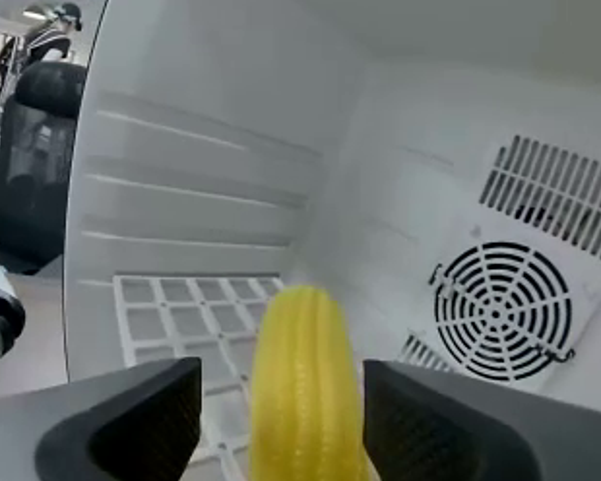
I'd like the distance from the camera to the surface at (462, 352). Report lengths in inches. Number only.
6.8
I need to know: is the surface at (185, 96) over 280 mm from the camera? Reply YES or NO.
NO
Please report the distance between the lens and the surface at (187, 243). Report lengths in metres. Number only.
0.218
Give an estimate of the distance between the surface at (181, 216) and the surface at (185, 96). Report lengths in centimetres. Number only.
8.6
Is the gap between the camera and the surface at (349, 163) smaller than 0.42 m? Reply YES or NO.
YES
